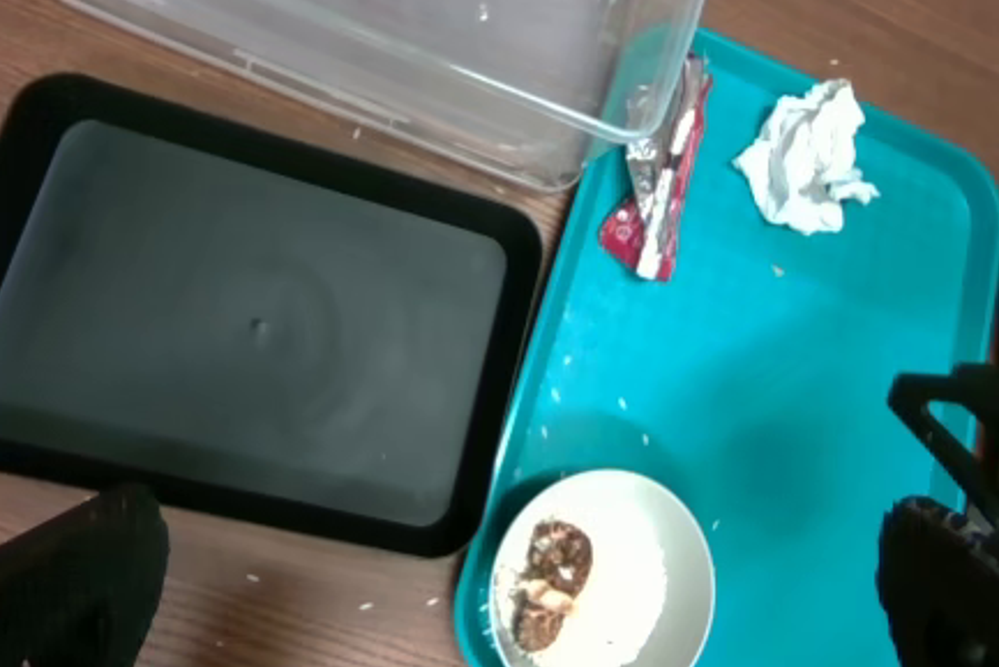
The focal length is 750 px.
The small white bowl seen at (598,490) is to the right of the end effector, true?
Yes.
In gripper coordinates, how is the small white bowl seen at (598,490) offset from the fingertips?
1.6 inches right, 8.6 inches down, 9.4 inches forward.
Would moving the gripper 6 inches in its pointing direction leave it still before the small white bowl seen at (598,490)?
Yes.
